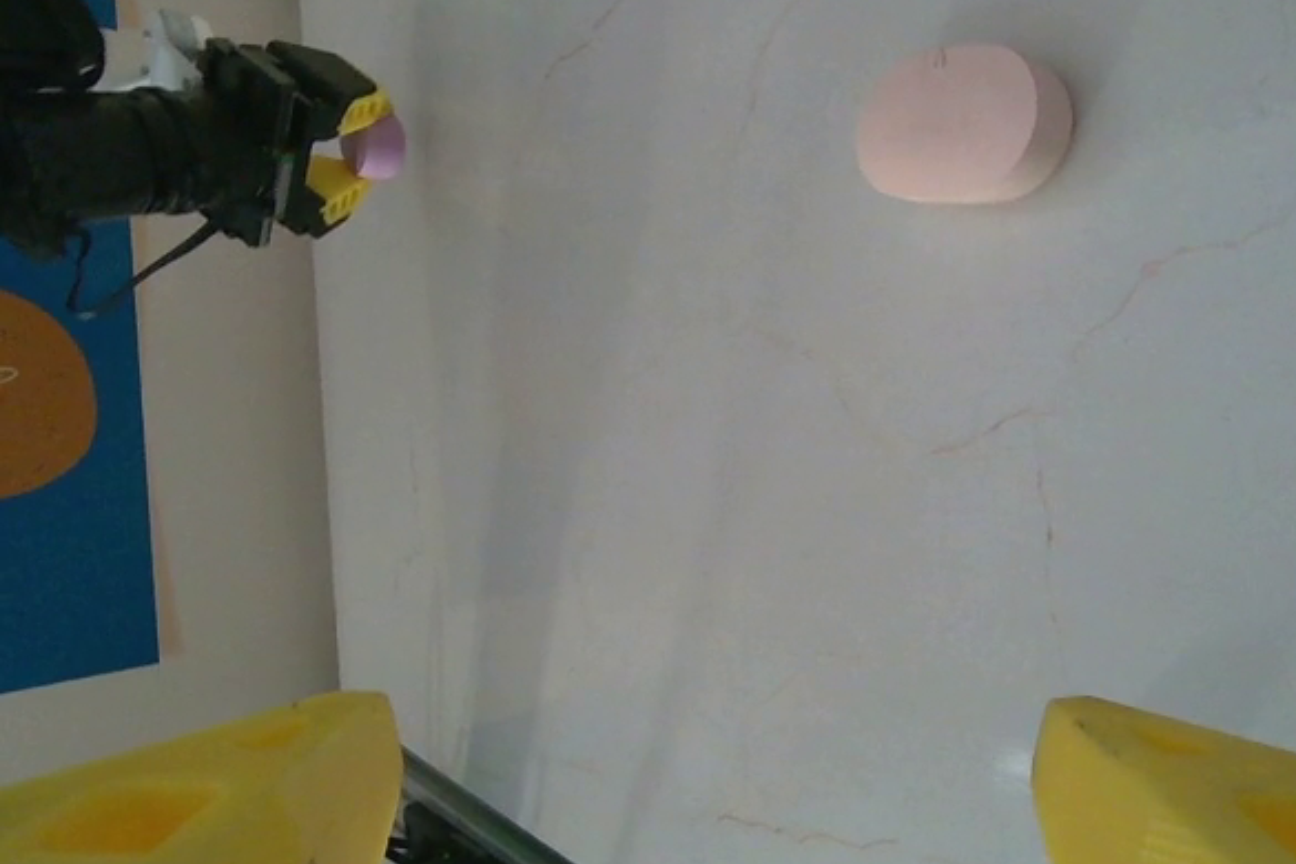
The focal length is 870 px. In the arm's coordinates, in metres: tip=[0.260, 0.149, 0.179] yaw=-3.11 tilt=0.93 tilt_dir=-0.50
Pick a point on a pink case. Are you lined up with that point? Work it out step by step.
Pink case: pixel (964, 122)
Where the gripper would land if it went straight down: (1260, 545)
Gap right in the picture: about -0.064 m
Gap up in the picture: about 0.106 m
Picture right, in the arm's axes = (cos(yaw), sin(yaw)) = (cos(-3.11), sin(-3.11)) = (-1.000, -0.032)
Picture up, in the arm's axes = (-sin(yaw), cos(yaw)) = (0.032, -1.000)
Move = gap right * picture right + gap up * picture up = -0.064 * (-1.000, -0.032) + 0.106 * (0.032, -1.000) = (0.067, -0.104) m
New position = tip + move = (0.260, 0.149) + (0.067, -0.104) = (0.327, 0.045) m
Length of the move = sqrt(0.067^2 + (-0.104)^2) = 0.124 m
Lined up (within 0.02 m)? 0.124 >= 0.02, so no
